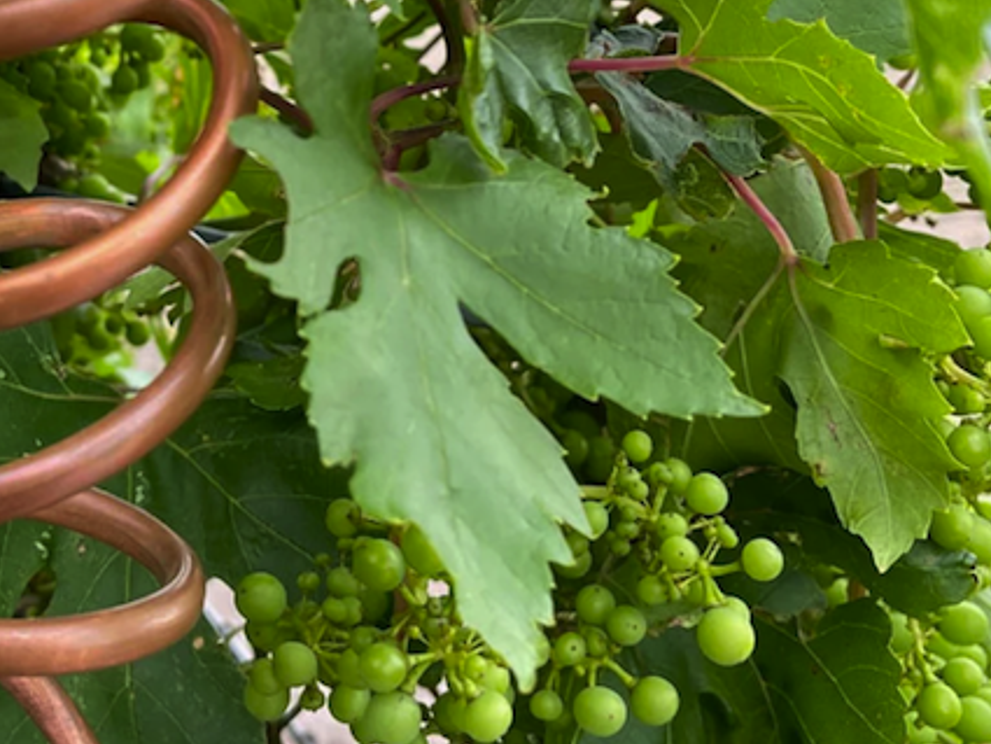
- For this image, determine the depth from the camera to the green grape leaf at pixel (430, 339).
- around 42.7 centimetres
